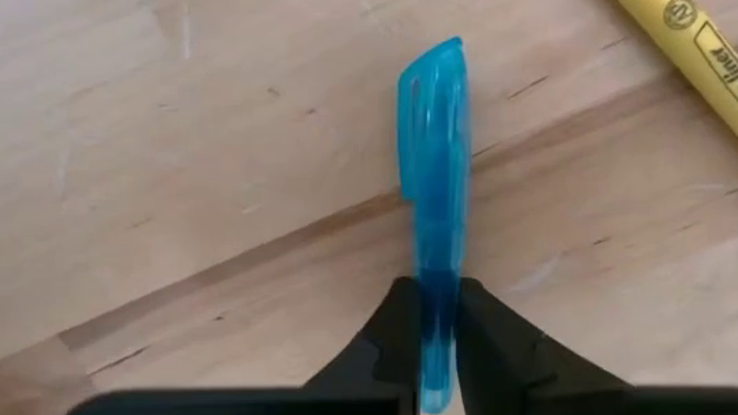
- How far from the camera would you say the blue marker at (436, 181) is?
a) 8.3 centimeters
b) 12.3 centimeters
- a) 8.3 centimeters
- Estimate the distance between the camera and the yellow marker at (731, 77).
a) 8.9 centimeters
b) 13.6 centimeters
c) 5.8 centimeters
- a) 8.9 centimeters
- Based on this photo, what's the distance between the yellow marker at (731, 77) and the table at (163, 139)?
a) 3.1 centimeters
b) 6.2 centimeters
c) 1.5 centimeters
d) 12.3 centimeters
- d) 12.3 centimeters
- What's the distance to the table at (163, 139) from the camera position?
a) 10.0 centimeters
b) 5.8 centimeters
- a) 10.0 centimeters
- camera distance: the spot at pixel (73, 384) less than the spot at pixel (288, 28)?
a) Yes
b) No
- b) No
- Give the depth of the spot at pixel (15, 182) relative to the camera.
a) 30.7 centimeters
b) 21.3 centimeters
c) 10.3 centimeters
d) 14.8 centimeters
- c) 10.3 centimeters
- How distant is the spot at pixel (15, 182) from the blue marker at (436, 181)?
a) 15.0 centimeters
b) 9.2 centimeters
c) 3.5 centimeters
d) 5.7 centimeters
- b) 9.2 centimeters
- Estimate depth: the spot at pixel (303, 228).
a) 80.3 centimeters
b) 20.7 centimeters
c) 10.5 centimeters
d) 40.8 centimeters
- c) 10.5 centimeters
